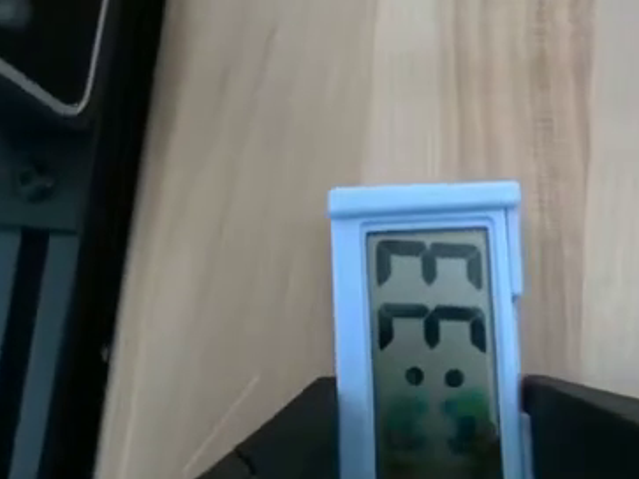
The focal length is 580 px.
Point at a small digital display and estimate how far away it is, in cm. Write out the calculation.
Location: (428, 265)
Endpoints: (371, 366), (494, 360)
Apparent size = √((494 − 371)² + (366 − 360)²) = 123 px
Actual size ≈ 2.2 cm
Depth = focal length × actual size ÷ apparent size = 580 × 2.2 ÷ 123 = 10.4 cm
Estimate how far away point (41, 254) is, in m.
0.120
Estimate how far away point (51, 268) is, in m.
0.118
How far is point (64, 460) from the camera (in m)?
0.117
